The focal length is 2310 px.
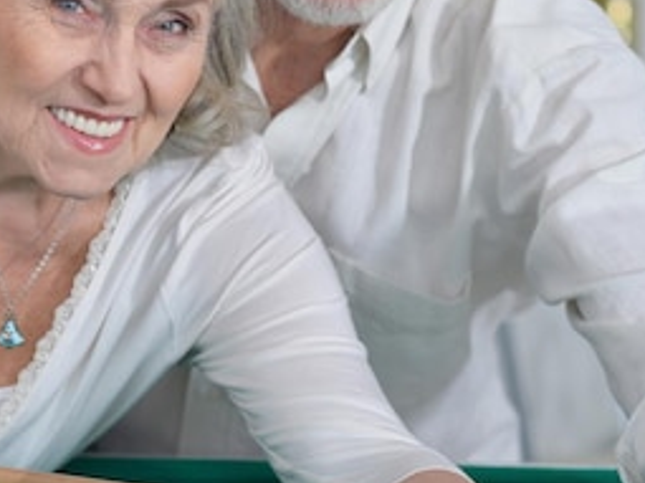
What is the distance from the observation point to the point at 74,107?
1792 millimetres

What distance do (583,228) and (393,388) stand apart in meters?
0.48

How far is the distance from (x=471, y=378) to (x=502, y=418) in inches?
3.1

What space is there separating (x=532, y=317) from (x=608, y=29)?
5.16ft

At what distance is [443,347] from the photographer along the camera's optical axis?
2.33m

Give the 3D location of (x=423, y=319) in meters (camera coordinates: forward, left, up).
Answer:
(2.26, -0.10, -0.08)

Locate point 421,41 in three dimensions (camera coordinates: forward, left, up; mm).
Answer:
(2182, -93, 189)

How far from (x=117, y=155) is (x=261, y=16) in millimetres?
389

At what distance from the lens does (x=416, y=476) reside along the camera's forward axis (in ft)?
5.56

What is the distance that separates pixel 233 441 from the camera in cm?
229

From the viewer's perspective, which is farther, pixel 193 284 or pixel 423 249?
pixel 423 249

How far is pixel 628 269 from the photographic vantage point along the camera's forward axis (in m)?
1.91

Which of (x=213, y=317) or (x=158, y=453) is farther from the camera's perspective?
(x=158, y=453)

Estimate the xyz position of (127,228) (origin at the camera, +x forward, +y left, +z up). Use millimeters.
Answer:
(1909, 161, 10)

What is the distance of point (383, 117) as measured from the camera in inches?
86.6

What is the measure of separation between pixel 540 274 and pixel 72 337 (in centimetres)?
42

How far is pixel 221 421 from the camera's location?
228 centimetres

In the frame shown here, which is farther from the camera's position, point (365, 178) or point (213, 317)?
point (365, 178)

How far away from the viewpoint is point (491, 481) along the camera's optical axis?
179cm

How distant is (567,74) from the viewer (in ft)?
6.80

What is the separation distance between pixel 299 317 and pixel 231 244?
89mm
